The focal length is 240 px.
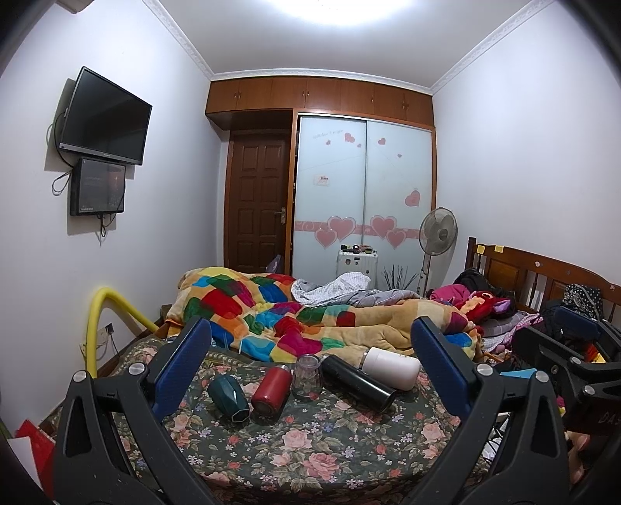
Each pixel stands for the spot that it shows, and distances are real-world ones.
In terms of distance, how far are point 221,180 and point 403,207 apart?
90.08 inches

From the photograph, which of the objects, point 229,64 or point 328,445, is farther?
point 229,64

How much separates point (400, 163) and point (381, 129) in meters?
0.417

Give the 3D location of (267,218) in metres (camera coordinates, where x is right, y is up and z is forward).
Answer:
(-0.560, 0.410, 3.021)

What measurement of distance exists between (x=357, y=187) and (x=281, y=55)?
161.8cm

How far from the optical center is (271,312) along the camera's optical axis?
3.574ft

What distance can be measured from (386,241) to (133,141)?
2.414 metres

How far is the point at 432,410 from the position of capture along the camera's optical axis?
398mm

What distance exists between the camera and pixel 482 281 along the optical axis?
1257 mm

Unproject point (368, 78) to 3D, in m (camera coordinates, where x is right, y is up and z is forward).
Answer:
(0.642, 1.910, 2.102)

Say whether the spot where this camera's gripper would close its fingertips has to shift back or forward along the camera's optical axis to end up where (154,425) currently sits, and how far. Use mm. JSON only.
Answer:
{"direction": "back", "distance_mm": 90}

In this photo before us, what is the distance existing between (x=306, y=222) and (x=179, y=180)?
1.338 metres

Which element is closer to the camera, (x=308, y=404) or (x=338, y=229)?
(x=308, y=404)

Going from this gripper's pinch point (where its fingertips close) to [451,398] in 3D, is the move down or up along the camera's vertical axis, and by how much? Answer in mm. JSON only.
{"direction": "down", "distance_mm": 20}

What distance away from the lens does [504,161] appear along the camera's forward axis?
3.867 ft

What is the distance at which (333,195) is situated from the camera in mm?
2378

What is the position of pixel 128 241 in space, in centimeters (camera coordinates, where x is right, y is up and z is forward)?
(-124.3, 6.4, 128.2)

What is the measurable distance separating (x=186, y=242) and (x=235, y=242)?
92.0 centimetres

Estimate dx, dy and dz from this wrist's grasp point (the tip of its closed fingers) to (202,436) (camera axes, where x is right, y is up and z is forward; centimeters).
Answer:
(-20.8, -32.4, 19.0)

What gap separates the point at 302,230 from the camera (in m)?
2.434

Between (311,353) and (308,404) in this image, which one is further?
(311,353)

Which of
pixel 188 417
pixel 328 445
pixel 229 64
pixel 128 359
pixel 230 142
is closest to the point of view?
pixel 328 445

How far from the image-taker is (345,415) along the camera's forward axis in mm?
414

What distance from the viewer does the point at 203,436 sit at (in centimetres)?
32.2

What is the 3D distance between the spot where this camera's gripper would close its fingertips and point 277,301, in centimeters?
115.1

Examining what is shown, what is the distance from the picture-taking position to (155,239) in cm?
162.9

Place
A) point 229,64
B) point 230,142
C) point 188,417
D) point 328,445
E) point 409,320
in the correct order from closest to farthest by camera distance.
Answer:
point 328,445
point 188,417
point 409,320
point 229,64
point 230,142
